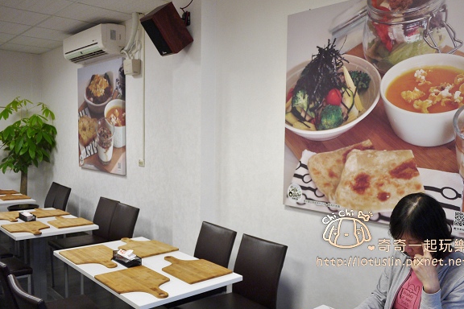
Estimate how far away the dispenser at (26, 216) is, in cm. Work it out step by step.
Endpoints: (18, 217), (36, 217)
Real span ≈ 15.8 cm
Apparent span = 36 − 18 = 18 px
Focal length ≈ 420 px
Depth = focal length × real span ÷ apparent span = 420 × 15.8 ÷ 18 = 368.7 cm
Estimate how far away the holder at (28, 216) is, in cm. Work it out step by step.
Endpoints: (18, 217), (36, 217)
Real span ≈ 15.8 cm
Apparent span = 36 − 18 = 18 px
Depth = focal length × real span ÷ apparent span = 420 × 15.8 ÷ 18 = 368.7 cm
